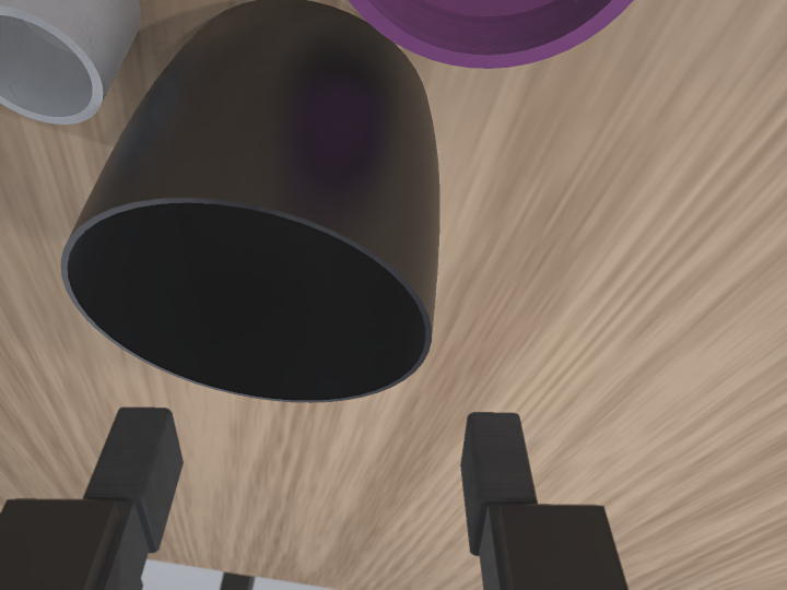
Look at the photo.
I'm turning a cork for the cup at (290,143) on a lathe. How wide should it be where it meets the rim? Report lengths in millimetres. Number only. 77
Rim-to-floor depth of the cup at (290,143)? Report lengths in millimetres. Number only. 63
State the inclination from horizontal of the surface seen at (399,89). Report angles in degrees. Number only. 82
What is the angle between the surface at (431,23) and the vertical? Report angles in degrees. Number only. 4
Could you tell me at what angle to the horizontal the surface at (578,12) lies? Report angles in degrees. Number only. 88
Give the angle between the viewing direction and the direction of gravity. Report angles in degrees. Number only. 56
